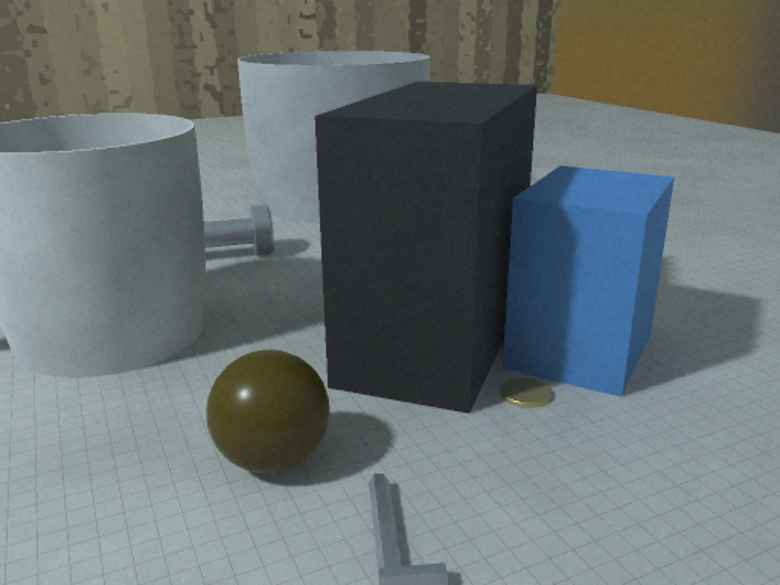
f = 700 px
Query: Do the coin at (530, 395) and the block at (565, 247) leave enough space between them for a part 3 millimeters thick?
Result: Yes.
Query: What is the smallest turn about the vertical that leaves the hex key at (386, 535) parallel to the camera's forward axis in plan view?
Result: 5°.
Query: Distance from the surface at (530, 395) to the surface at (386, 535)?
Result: 98 millimeters.
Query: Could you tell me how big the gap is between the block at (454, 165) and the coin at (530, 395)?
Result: 8 millimeters.
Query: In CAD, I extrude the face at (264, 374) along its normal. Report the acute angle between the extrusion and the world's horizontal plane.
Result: 67°.
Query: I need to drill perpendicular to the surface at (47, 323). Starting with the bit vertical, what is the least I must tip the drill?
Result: 84°.
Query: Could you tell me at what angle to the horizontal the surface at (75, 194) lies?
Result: 89°.
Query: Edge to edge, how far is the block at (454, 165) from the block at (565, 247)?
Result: 5 millimeters.
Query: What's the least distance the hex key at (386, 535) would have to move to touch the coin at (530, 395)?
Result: 68 millimeters.
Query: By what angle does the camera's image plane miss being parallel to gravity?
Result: 23°.
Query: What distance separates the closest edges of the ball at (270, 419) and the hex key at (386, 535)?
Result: 20 millimeters.
